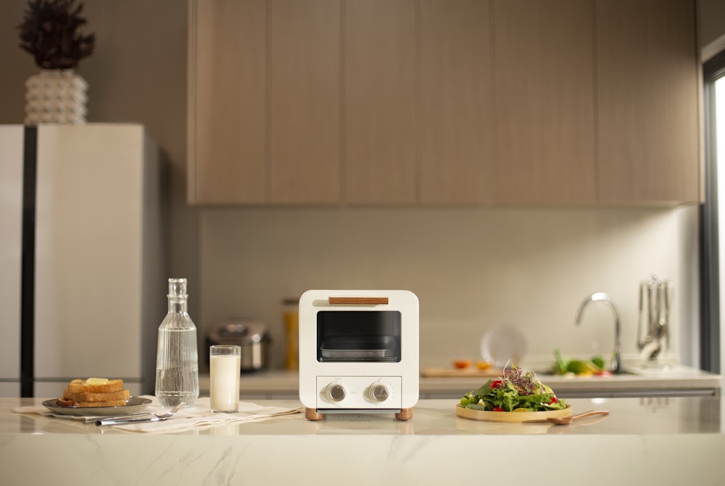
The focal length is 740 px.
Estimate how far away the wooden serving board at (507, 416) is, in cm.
167.2
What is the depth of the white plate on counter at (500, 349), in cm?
360.7
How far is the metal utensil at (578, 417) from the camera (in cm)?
168.5
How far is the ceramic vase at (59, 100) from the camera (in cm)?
329.1
